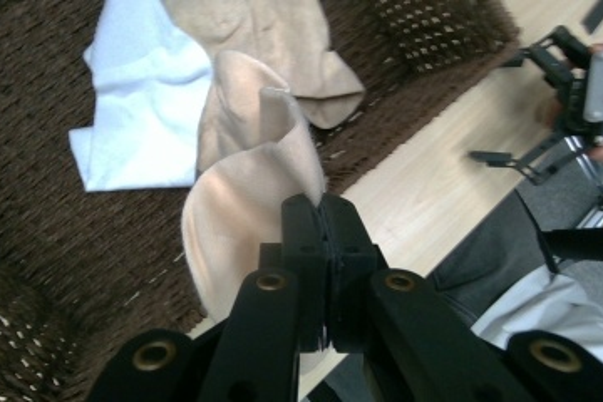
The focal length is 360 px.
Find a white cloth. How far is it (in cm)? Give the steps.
Pixel: (148, 62)
Opposite edges: (96, 91), (202, 108)
Size in the image = sqrt((202 - 96)**2 + (108 - 91)**2) = 107 px
Real size ~ 7.9 cm
Depth = focal length * real size / size in the image = 360 * 7.9 / 107 = 26.6 cm
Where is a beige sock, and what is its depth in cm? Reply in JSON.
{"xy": [273, 29], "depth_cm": 29.5}
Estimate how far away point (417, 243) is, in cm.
37.8
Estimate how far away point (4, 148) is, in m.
0.267
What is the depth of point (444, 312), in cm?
6.2
